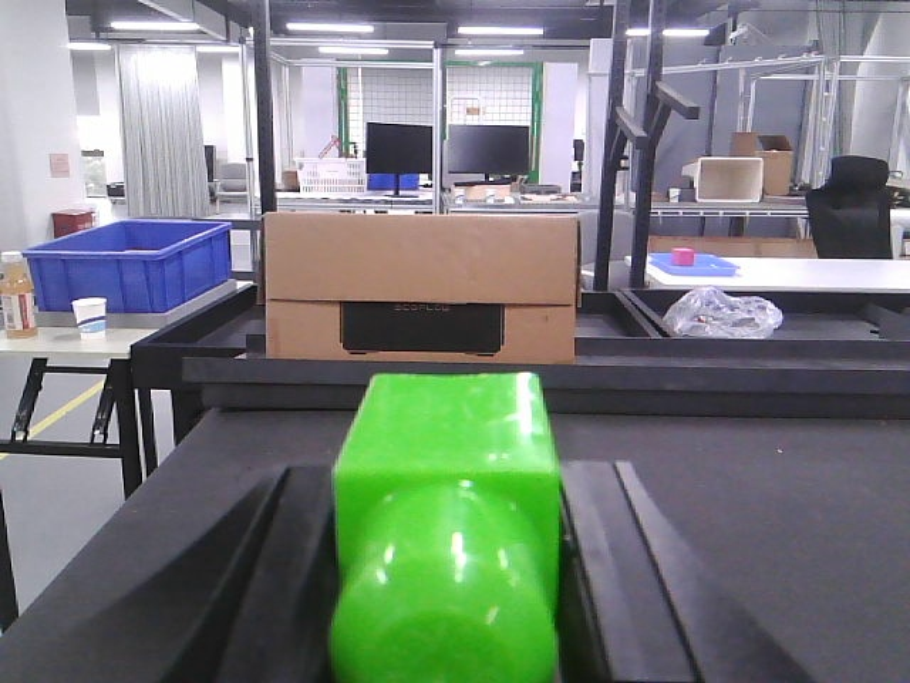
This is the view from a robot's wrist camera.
Would a ruler show the cardboard box as wider than 0.4 m? (yes/no) No
Okay, and how long is the cardboard box? 0.44 m
Is it the cardboard box or the blue bin that's closer to the camera? The cardboard box
If you stretched a string from the tabletop straight to the blue bin, how long would it be? 0.17 m
